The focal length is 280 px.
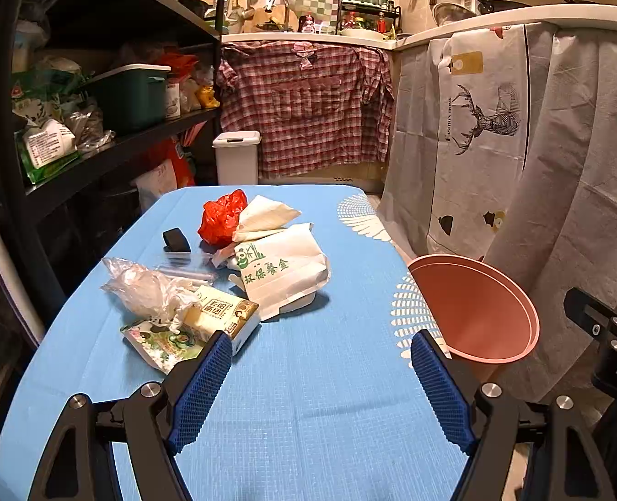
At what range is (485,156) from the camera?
53.4 centimetres

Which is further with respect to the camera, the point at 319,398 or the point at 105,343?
the point at 105,343

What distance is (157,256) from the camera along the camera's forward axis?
0.377 meters

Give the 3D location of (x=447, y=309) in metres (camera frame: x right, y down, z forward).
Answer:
(0.276, 0.116, 0.505)

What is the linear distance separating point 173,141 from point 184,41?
0.542m

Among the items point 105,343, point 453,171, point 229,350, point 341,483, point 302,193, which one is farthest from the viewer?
point 453,171

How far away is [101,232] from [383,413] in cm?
66.8

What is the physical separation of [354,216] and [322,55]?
3.269 ft

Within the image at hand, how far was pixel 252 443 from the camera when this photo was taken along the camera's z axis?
0.570 ft

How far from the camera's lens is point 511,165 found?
467mm

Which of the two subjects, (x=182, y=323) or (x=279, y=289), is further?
(x=279, y=289)

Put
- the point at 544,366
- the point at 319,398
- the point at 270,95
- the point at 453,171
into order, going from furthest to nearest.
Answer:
the point at 270,95
the point at 453,171
the point at 544,366
the point at 319,398

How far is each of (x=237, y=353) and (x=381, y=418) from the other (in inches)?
5.63

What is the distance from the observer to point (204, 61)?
1.010 meters

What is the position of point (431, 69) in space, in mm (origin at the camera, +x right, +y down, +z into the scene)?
(374, -575, 688)

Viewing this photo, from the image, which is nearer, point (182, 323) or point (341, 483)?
point (341, 483)

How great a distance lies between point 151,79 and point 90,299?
1.812 feet

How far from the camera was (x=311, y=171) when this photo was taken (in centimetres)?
134.6

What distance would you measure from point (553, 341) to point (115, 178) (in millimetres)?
1031

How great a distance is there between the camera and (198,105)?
3.546ft

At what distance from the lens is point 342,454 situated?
16.9 cm

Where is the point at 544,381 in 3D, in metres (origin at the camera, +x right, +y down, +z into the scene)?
(0.414, 0.230, 0.325)

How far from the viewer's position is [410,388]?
0.712 feet
